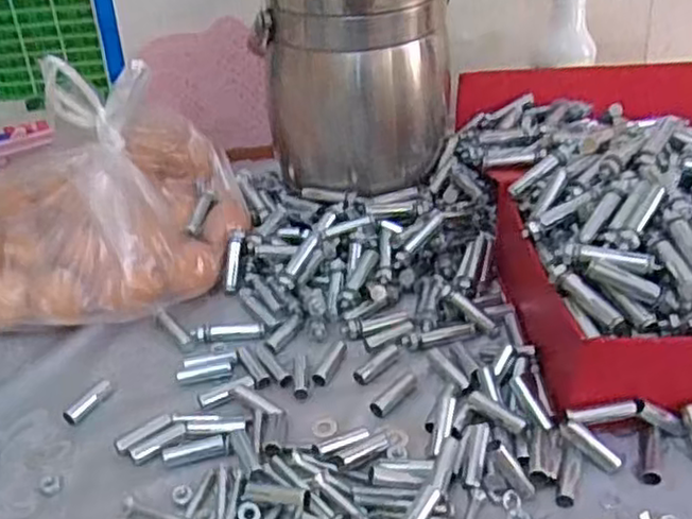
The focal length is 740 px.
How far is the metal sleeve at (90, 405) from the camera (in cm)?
51.6
